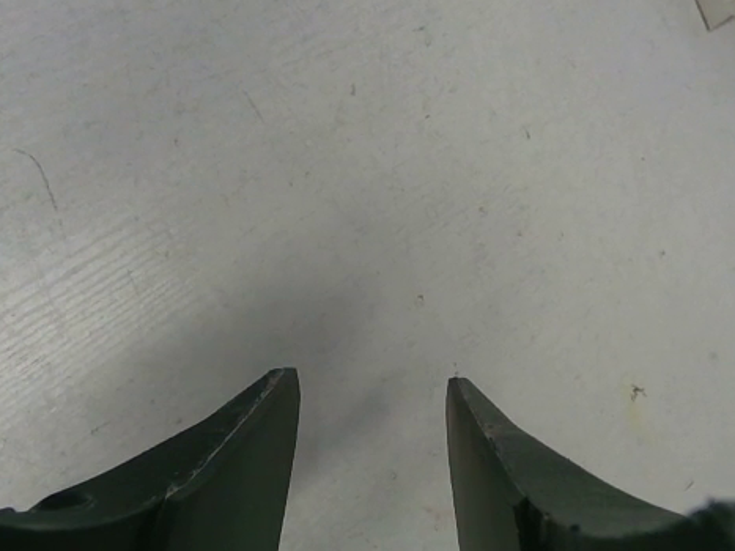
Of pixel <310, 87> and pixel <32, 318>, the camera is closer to pixel <32, 318>.
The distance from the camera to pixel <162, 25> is two hundred two millimetres.
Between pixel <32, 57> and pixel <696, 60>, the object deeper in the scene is pixel <696, 60>.
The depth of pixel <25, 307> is one hundred eighty-one millimetres.
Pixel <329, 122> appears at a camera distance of two hundred seventeen millimetres.
